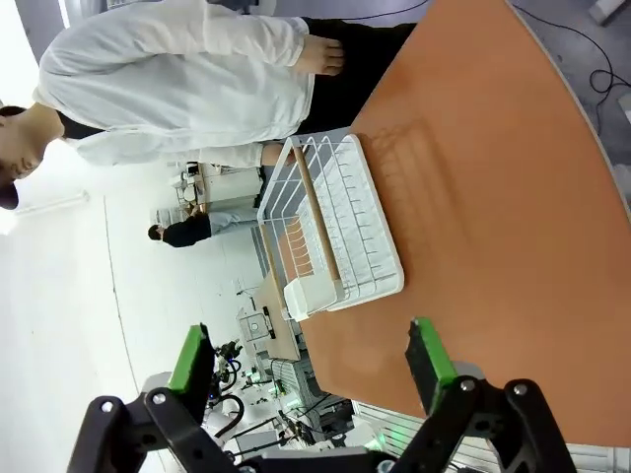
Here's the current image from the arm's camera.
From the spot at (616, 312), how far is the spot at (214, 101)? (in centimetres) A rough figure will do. around 76 centimetres
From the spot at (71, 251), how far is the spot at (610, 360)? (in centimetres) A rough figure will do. around 588 centimetres
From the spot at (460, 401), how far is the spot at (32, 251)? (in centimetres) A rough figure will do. around 617 centimetres
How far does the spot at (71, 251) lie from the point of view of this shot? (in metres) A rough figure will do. around 4.54 metres
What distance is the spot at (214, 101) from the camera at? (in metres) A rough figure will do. around 0.69 metres
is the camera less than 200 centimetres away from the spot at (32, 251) no
